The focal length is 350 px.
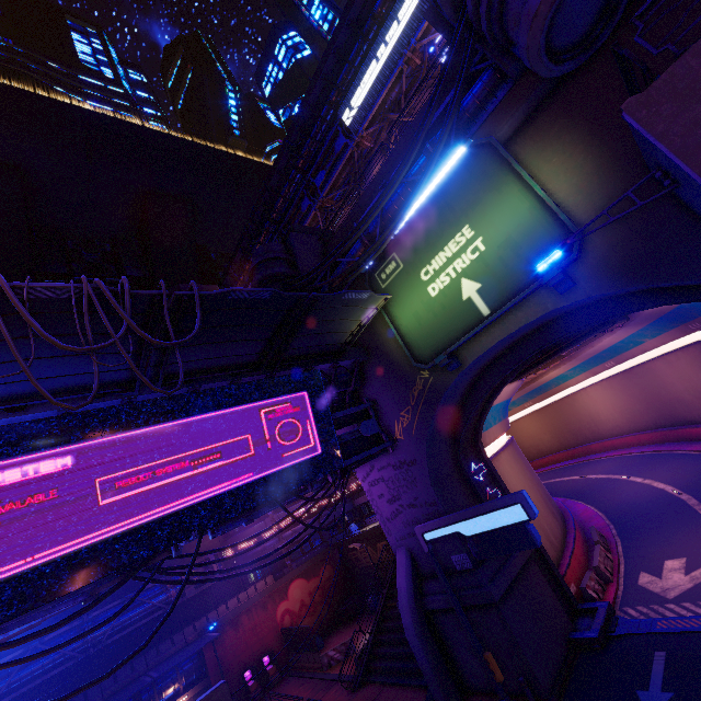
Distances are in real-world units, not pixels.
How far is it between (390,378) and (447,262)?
6338mm

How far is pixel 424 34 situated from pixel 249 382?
35.1 metres

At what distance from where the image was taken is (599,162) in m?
10.7

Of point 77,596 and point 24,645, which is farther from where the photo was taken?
point 24,645

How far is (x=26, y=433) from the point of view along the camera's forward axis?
348 inches

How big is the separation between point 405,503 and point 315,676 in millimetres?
17215

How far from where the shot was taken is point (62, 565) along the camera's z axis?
862 centimetres

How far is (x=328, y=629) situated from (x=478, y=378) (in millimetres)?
29089

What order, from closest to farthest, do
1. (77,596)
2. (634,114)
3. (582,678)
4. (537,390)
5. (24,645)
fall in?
(634,114) → (77,596) → (582,678) → (24,645) → (537,390)

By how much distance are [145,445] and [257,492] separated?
4.03 m

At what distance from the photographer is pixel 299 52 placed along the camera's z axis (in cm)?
7931

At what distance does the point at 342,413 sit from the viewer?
656 inches

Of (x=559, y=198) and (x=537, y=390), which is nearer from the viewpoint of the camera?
(x=559, y=198)

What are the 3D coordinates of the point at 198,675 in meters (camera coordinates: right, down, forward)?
(-11.17, 23.92, 25.81)

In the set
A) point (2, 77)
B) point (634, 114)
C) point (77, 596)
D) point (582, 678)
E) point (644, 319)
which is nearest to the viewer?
point (634, 114)

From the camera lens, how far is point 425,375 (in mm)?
16016

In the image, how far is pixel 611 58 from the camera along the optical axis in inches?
404

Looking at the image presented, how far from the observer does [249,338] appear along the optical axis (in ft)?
39.9

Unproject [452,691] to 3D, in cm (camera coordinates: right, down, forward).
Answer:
(439, 1463, 1503)

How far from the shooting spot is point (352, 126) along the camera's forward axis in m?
35.8

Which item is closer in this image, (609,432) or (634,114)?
(634,114)

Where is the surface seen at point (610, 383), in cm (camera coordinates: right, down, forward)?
(2848, 366, 3838)

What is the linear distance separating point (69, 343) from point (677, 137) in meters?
13.0
